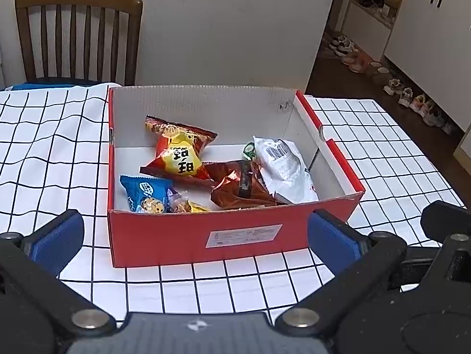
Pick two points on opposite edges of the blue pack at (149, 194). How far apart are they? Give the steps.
Physical size: about 5.5 cm
Edge pixels: (126, 193), (171, 195)
Size in the image = sqrt((171 - 126)^2 + (195 - 193)^2) = 45 px
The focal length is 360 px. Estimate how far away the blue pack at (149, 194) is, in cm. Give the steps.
Depth = focal length * physical size / size in the image = 360 * 5.5 / 45 = 44.0 cm
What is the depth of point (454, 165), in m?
1.813
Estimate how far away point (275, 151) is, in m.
0.474
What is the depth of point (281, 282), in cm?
38.5
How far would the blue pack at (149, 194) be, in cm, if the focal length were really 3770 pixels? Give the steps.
Depth = focal length * physical size / size in the image = 3770 * 5.5 / 45 = 460.8 cm
